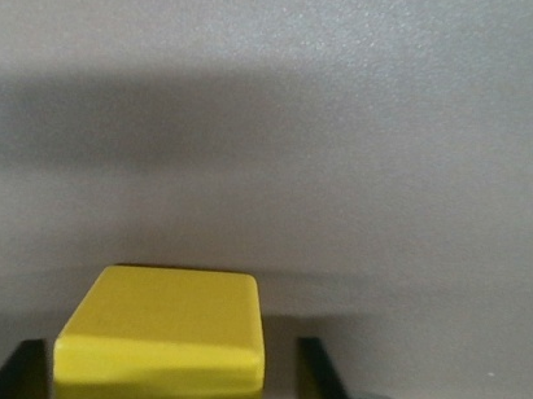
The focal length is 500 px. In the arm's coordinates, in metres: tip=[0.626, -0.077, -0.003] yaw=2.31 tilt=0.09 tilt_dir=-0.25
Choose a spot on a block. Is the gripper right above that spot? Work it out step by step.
Block: at (162, 381)
Spot straight below the gripper: (172, 358)
Offset right in the picture ≈ 0.002 m
Offset up in the picture ≈ 0.014 m (measured in the arm's xy plane; from this camera angle, the point appears below the landing spot)
Picture right, in the arm's axes = (cos(yaw), sin(yaw)) = (cos(2.31), sin(2.31)) = (-0.674, 0.739)
Picture up, in the arm's axes = (-sin(yaw), cos(yaw)) = (-0.739, -0.674)
Move = offset right · picture right + offset up · picture up = 0.002 · (-0.674, 0.739) + 0.014 · (-0.739, -0.674) = (-0.012, -0.008) m
Goal = tip + move = (0.626, -0.077) + (-0.012, -0.008) = (0.614, -0.085) m
Distance to move = √((-0.012)² + (-0.008)²) = 0.014 m
Lined up (within 0.02 m)? 0.014 < 0.02, so yes
